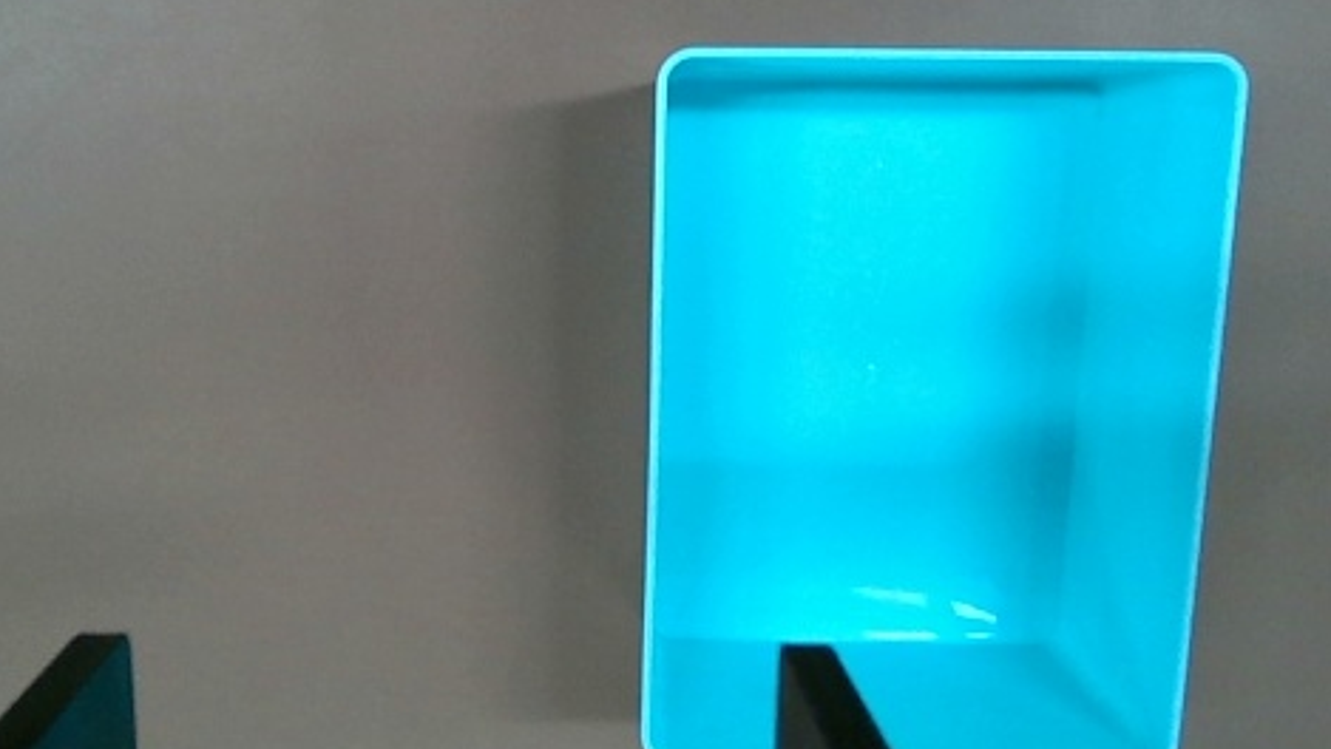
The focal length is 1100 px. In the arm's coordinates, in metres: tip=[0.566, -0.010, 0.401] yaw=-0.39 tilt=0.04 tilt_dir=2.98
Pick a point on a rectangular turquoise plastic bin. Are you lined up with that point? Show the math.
Rectangular turquoise plastic bin: at (943, 265)
Going straight down, the gripper lands at: (541, 280)
Error right in the picture ≈ 0.203 m
Error up in the picture ≈ 0.006 m
Picture right, in the arm's axes = (cos(yaw), sin(yaw)) = (cos(-0.39), sin(-0.39)) = (0.925, -0.380)
Picture up, in the arm's axes = (-sin(yaw), cos(yaw)) = (0.380, 0.925)
Move = error right × picture right + error up × picture up = 0.203 × (0.925, -0.380) + 0.006 × (0.380, 0.925) = (0.190, -0.072) m
New position = tip + move = (0.566, -0.010) + (0.190, -0.072) = (0.756, -0.082) m
Distance to move = √(0.190² + (-0.072)²) = 0.203 m
Lined up (within 0.02 m)? 0.203 ≥ 0.02, so no
